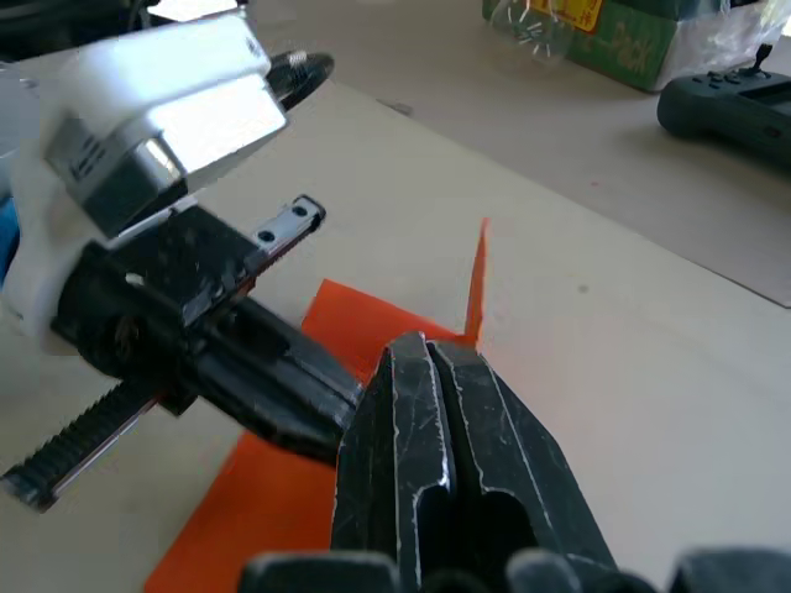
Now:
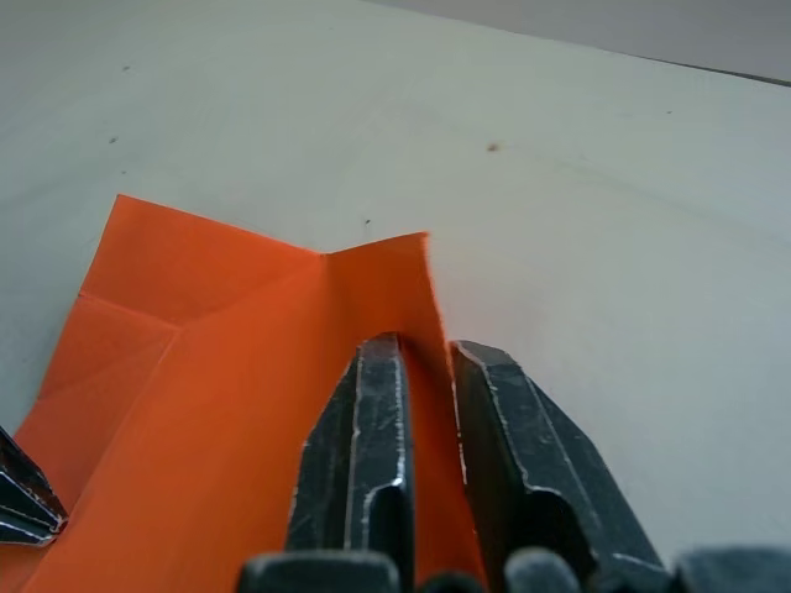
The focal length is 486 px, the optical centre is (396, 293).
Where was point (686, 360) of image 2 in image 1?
[694, 428]
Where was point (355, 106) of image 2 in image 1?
[475, 226]
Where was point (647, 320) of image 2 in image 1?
[672, 403]
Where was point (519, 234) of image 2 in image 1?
[596, 338]
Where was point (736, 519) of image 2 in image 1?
[720, 513]
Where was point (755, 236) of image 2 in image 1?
[731, 368]
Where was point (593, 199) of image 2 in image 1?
[639, 326]
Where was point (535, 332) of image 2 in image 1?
[611, 397]
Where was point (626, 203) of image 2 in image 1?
[658, 333]
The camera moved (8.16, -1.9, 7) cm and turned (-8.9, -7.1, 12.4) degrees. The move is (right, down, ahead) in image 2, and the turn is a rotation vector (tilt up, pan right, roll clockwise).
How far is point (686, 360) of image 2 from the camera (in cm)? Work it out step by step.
Same point in image 1: (694, 428)
Lens distortion: small
Corrected for the turn = (694, 428) rotated by (8.9, 7.1, -12.4) degrees = (792, 281)
Shift in x = 792 - 686 = 106 px
Pixels from centre = 792 - 396 = 396 px
Depth = (focal length * move right - pixels from centre * move ahead) / shift = (486 * 8.16 - 396 * 7) / 106 = (3965.76 - 2772) / 106 = 1193.76 / 106 = 11.3 cm
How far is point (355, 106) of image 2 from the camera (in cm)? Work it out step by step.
Same point in image 1: (475, 226)
Lens distortion: small
Corrected for the turn = (475, 226) rotated by (8.9, 7.1, -12.4) degrees = (516, 121)
Shift in x = 516 - 355 = 161 px
Pixels from centre = 516 - 396 = 120 px
Depth = (focal length * move right - pixels from centre * move ahead) / shift = (486 * 8.16 - 120 * 7) / 161 = (3965.76 - 840) / 161 = 3125.76 / 161 = 19.4 cm
